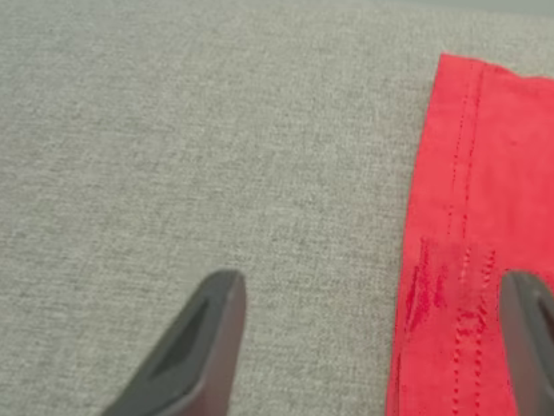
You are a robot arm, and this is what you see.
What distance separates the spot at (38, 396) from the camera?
14.8 centimeters
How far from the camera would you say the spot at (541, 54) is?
25.6 centimeters
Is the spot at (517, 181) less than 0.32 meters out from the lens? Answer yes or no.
yes
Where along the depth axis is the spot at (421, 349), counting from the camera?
14.4 centimeters
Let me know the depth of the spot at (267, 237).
18.1 centimeters
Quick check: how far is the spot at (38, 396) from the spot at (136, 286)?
3.5 centimeters
